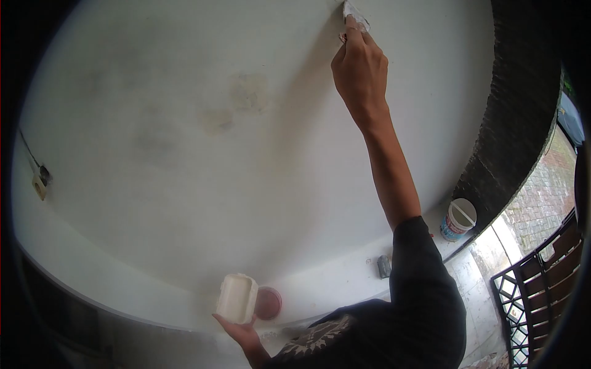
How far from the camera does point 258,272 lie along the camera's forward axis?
82.8 cm

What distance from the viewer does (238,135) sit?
1.094 feet

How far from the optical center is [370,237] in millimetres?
900

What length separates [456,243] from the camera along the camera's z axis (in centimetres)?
77.7

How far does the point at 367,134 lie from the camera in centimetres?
24.2

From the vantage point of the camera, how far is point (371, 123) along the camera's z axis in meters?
0.23

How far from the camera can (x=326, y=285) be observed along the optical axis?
0.88m

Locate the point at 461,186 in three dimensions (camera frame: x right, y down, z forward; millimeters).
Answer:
(931, -15, 801)

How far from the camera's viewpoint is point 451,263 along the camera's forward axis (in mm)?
1105

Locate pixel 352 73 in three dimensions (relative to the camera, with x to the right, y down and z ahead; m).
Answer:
(0.064, -0.143, 0.196)

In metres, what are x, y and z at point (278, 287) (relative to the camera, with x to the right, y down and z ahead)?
(-0.119, 0.526, 0.908)

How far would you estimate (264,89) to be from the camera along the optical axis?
282 mm

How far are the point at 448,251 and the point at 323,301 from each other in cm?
73.7
